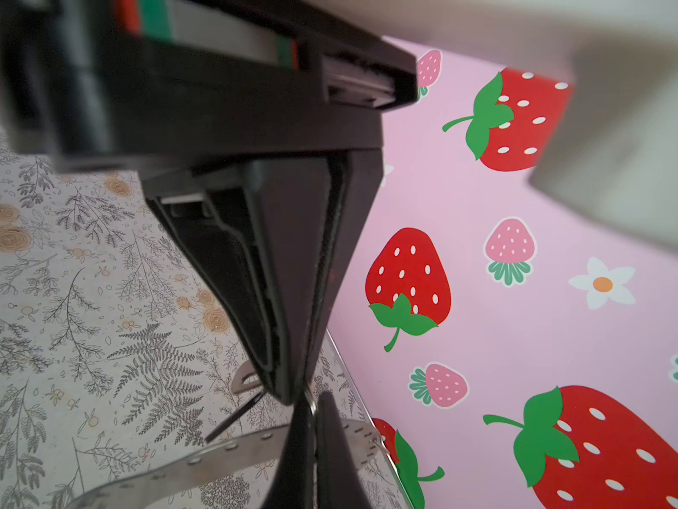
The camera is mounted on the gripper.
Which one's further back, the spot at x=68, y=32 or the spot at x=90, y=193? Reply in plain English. The spot at x=90, y=193 is the more distant one.
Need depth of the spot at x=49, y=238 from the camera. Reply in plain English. The camera is 34.1 cm from the spot at x=49, y=238.
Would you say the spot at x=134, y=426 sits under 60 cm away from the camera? yes
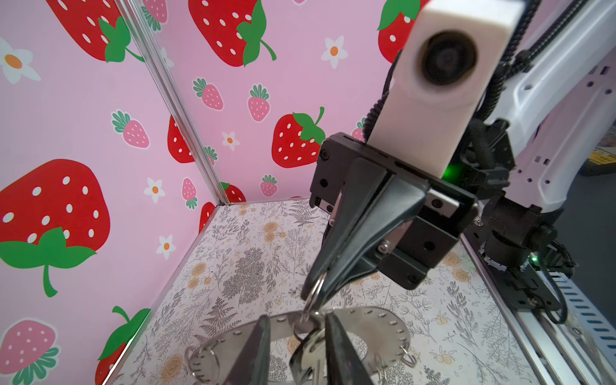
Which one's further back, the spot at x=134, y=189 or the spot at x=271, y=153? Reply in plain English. The spot at x=271, y=153 is the more distant one.
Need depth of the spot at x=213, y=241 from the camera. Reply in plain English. The camera is 65.7 cm from the spot at x=213, y=241.
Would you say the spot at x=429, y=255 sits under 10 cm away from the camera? no
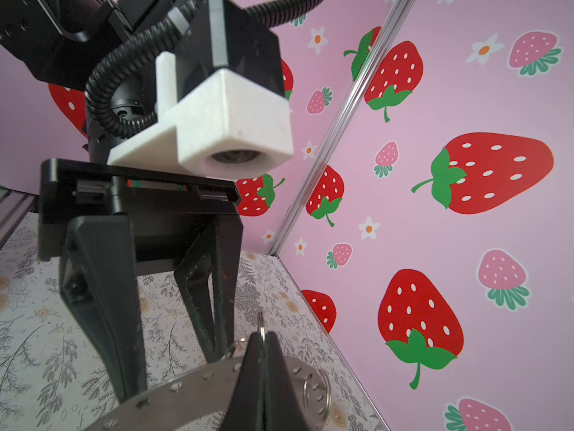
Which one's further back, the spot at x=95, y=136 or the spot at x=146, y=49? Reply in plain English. The spot at x=95, y=136 is the more distant one.
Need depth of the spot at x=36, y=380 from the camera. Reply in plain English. The camera is 28.4 cm from the spot at x=36, y=380.
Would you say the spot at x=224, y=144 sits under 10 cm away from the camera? yes
